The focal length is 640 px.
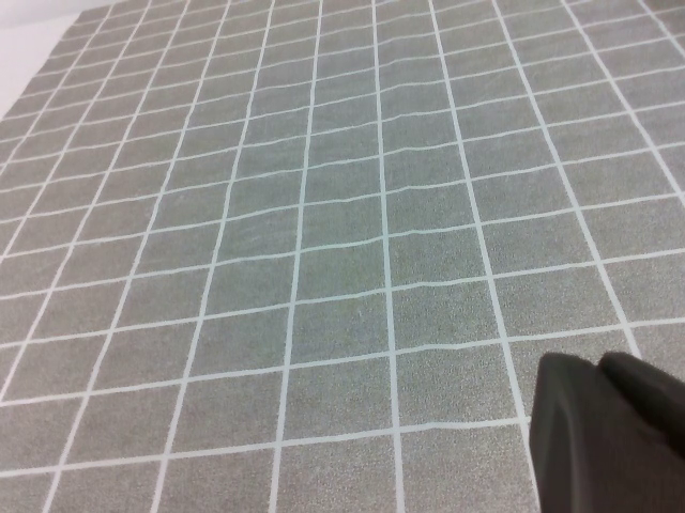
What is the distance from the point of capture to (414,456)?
0.815 ft

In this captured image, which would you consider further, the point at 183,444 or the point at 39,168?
the point at 39,168

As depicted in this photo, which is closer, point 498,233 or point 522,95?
point 498,233

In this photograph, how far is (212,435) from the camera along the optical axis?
27.8cm

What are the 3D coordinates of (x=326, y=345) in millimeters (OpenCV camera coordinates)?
(-5, 38, 300)

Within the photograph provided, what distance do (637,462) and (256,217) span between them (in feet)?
1.075

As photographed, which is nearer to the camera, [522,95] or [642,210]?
[642,210]

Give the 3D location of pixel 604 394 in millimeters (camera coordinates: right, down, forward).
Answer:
(38, 18, 92)

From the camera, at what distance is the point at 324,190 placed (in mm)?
388

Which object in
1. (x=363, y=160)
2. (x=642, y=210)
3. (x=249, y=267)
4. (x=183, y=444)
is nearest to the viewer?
(x=183, y=444)

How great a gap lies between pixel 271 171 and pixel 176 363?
154 millimetres

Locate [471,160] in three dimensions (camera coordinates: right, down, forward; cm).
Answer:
(7.7, -6.1, 37.6)

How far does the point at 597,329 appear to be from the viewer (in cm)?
27.1

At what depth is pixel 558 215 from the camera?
1.069 ft

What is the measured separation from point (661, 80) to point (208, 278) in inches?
11.45

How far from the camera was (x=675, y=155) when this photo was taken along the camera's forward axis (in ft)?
1.106

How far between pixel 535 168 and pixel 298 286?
0.146 meters

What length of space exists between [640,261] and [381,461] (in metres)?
0.148

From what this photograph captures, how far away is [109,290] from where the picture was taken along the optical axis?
0.369 m

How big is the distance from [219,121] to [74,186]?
0.114 meters

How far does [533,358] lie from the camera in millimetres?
268

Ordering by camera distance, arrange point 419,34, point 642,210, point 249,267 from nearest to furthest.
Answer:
point 642,210
point 249,267
point 419,34

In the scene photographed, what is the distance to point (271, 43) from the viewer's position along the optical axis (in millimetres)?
566
